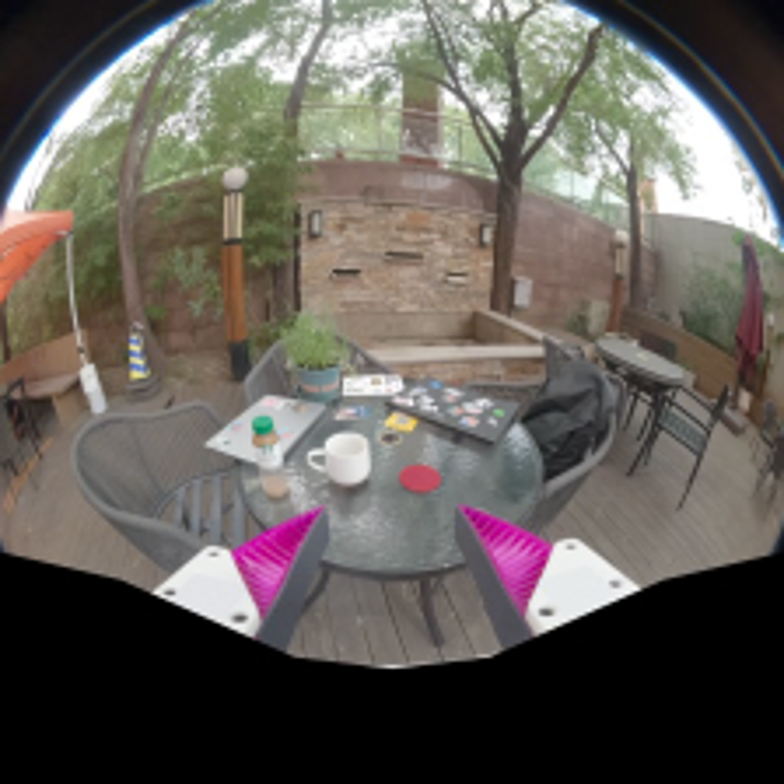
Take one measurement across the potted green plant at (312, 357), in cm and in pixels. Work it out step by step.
Physical size ≈ 17.3 cm
Endpoints: (288, 357), (344, 357)
Apparent size = 344 - 288 = 56 px
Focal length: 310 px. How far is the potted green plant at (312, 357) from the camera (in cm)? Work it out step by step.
Distance from the camera = focal length × physical size / apparent size = 310 × 17.3 / 56 = 95.8 cm
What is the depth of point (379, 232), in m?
3.38
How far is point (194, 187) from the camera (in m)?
2.10
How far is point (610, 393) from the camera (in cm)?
73.8
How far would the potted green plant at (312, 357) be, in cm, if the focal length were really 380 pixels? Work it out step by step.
Distance from the camera = focal length × physical size / apparent size = 380 × 17.3 / 56 = 117.4 cm
